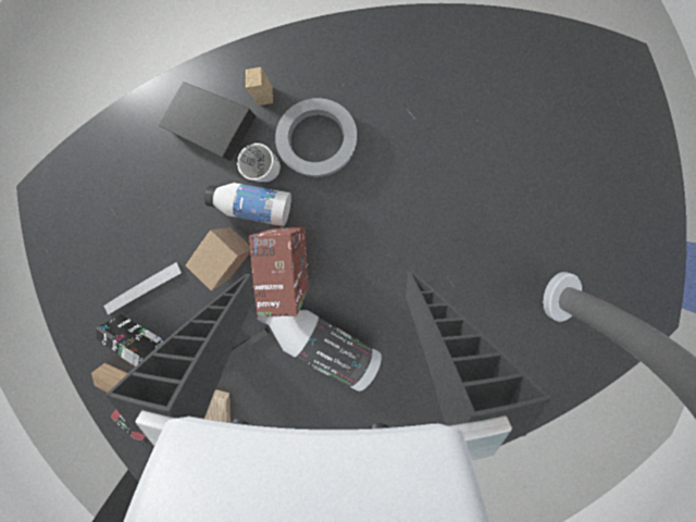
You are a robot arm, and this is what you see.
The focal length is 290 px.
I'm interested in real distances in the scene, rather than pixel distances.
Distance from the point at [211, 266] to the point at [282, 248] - 12.2 centimetres
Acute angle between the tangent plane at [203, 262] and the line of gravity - 90 degrees
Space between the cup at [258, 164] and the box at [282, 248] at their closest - 6.6 centimetres
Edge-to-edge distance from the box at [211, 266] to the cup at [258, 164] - 7.8 centimetres
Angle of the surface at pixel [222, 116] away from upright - 90 degrees
